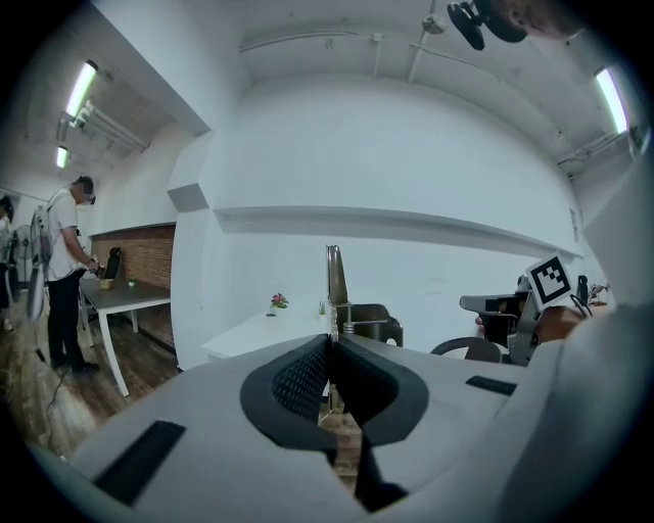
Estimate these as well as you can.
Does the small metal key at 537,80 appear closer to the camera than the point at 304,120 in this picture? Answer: Not in the image
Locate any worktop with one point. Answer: 255,332
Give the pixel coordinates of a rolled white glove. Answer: No rolled white glove in view
